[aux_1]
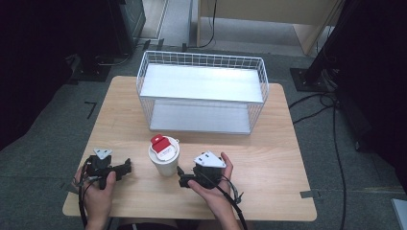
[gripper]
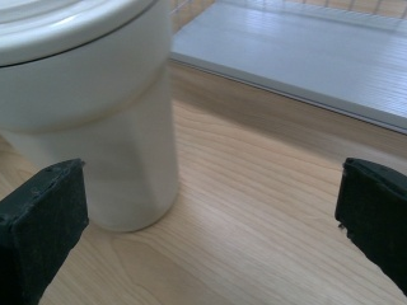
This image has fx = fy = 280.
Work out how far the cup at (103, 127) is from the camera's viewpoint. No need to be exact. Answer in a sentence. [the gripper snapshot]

The cup at (103, 127) has a depth from the camera of 106 mm.

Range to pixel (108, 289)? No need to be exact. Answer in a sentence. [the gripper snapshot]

Seen from the camera, pixel (108, 289) lies at a depth of 162 mm.

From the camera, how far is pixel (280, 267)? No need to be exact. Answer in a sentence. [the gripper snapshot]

The camera is separated from pixel (280, 267) by 164 mm.

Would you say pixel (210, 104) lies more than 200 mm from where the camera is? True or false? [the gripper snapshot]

true

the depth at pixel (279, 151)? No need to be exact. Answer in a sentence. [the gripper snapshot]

Looking through the camera, pixel (279, 151) is about 216 mm away.

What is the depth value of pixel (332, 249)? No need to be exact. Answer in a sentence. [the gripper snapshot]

The scene depth at pixel (332, 249) is 168 mm.

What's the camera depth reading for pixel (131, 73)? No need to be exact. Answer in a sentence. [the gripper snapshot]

Pixel (131, 73) appears at a camera distance of 94 mm.

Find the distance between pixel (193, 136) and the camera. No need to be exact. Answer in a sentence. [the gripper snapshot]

The distance from the camera to pixel (193, 136) comes out to 233 mm.

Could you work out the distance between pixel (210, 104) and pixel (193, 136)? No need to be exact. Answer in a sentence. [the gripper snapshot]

The distance separating pixel (210, 104) and pixel (193, 136) is roughly 40 mm.

